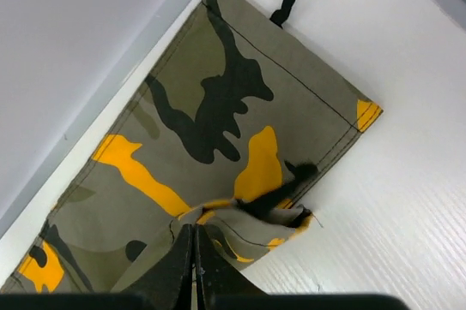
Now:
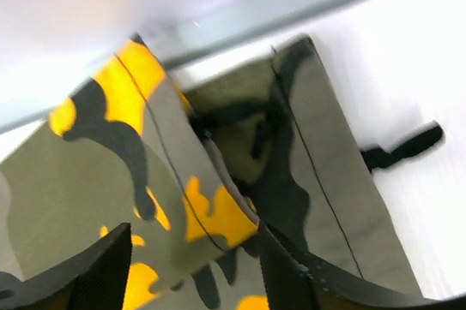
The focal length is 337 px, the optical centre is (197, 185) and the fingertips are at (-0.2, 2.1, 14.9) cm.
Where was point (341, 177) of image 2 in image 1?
[268, 40]
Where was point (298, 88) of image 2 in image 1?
[221, 7]
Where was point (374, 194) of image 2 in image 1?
[290, 38]
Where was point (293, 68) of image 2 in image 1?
out of view
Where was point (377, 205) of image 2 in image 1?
[295, 44]
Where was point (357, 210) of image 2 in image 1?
[284, 51]
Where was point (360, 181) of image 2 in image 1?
[278, 36]
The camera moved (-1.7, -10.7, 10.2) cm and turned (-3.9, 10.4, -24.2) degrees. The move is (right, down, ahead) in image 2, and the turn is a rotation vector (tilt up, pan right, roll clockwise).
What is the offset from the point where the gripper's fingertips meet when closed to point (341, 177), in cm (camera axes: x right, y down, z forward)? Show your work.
Same point in image 1: (268, 40)
Lens distortion: small
Corrected for the turn = (268, 40) rotated by (3.9, -10.4, 24.2) degrees = (266, 48)
Shift in y = 48 − 177 = -129 px
Pixels from centre = 48 − 185 = -137 px
Depth = (focal length × move down − pixels from centre × move ahead) ÷ shift = (337 × (-10.7) − (-137) × 10.2) ÷ (-129) = (-3605.9 − (-1397.4)) ÷ (-129) = -2208.5 ÷ (-129) = 17.1 cm
Right of the camera = (x − centre x) × depth ÷ focal length = (341 − 197) × 17.1 ÷ 337 = 7.3 cm
Down from the camera = (y − centre y) × depth ÷ focal length = (177 − 185) × 17.1 ÷ 337 = -0.4 cm
From the fingertips = (right, down, depth) − fingertips = (7.3, -0.4, 17.1) − (-0.2, 2.1, 14.9) = (7.5, -2.5, 2.2) cm
Would the fingertips close on that exact spot? no
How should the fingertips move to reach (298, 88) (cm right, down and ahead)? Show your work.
Same point in image 1: (221, 7)
Lens distortion: small
Corrected for the turn = (221, 7) rotated by (3.9, -10.4, 24.2) degrees = (239, -6)
Shift in y = -6 − 88 = -94 px
Pixels from centre = -6 − 185 = -191 px
Depth = (focal length × move down − pixels from centre × move ahead) ÷ shift = (337 × (-10.7) − (-191) × 10.2) ÷ (-94) = (-3605.9 − (-1948.2)) ÷ (-94) = -1657.7 ÷ (-94) = 17.6 cm
Right of the camera = (x − centre x) × depth ÷ focal length = (298 − 197) × 17.6 ÷ 337 = 5.3 cm
Down from the camera = (y − centre y) × depth ÷ focal length = (88 − 185) × 17.6 ÷ 337 = -5.1 cm
From the fingertips = (right, down, depth) − fingertips = (5.3, -5.1, 17.6) − (-0.2, 2.1, 14.9) = (5.5, -7.2, 2.7) cm
Would the fingertips close on that exact spot? no
